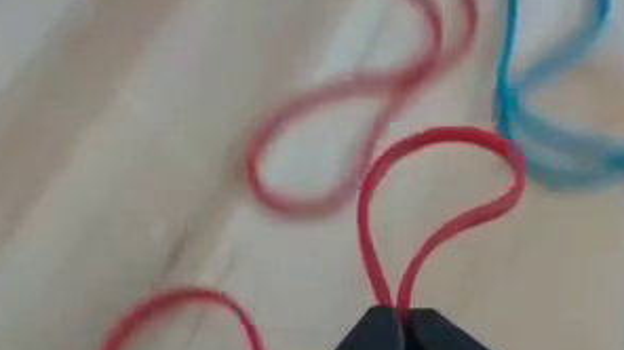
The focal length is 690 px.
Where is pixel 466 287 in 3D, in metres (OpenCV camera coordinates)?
(0.036, 0.026, 0.156)

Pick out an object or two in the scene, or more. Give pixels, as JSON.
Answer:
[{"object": "red band", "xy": [433, 188]}]

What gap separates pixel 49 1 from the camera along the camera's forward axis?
0.671 feet

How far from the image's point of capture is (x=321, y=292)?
155 millimetres

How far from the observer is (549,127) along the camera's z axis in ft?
0.595

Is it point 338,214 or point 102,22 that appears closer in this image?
point 338,214

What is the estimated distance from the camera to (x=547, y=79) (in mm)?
191

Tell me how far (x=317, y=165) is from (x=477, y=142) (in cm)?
4.2

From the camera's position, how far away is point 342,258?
0.160m

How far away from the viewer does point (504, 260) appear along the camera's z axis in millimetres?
160

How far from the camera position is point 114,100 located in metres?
0.185

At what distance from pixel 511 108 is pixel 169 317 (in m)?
0.103

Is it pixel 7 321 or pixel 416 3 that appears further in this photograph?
pixel 416 3

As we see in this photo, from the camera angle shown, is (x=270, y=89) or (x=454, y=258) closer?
(x=454, y=258)

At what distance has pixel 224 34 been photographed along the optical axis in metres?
0.198

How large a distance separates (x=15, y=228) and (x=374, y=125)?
0.091 meters

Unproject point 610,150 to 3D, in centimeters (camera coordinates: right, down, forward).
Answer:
(7.9, -0.6, 17.8)
